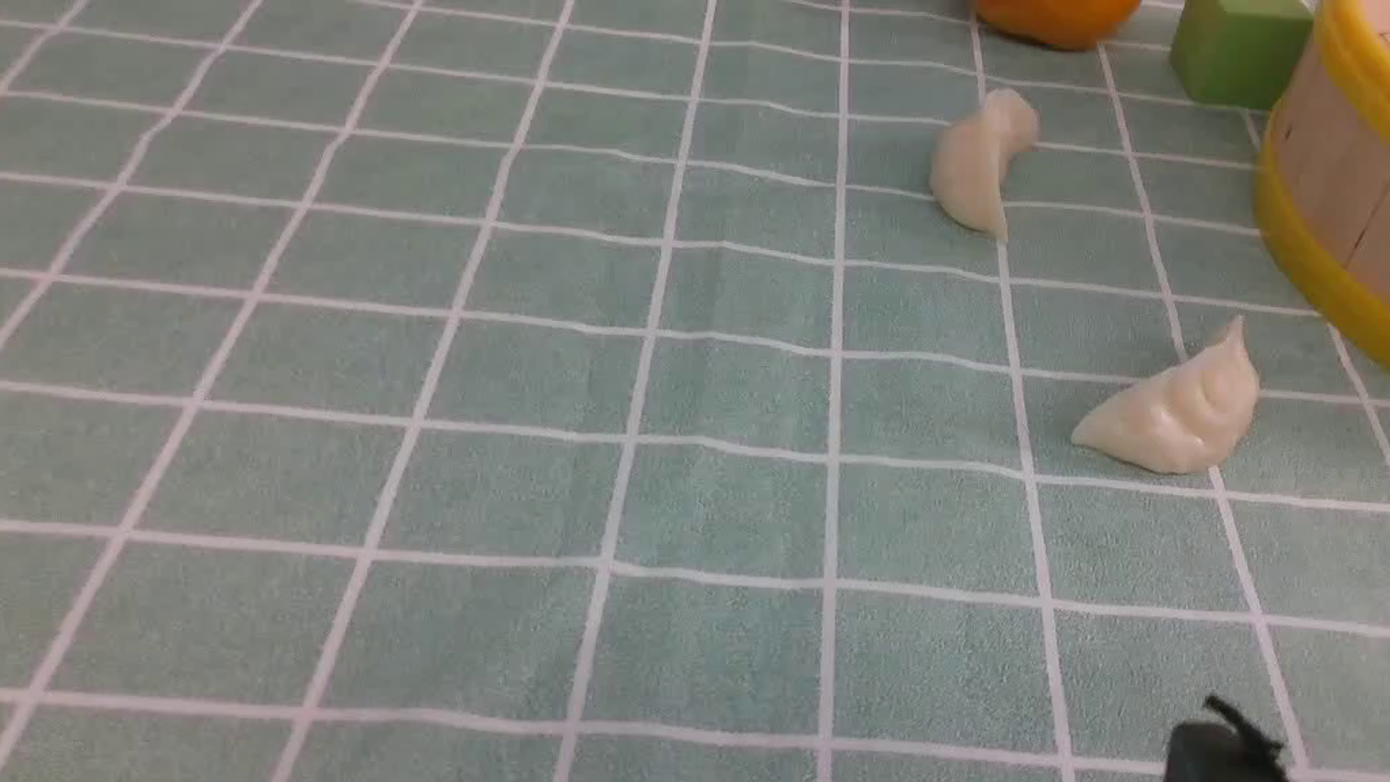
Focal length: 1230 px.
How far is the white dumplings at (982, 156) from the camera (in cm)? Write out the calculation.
Actual size ≈ 2.3 cm
Edges: (937, 142), (1009, 165)
Apparent size = √((1009 − 937)² + (165 − 142)²) = 76 px
Distance = focal length × actual size / apparent size = 1230 × 2.3 / 76 = 37.2 cm
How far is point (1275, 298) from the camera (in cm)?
36.1
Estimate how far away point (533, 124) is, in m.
0.37
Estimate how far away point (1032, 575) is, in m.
0.27
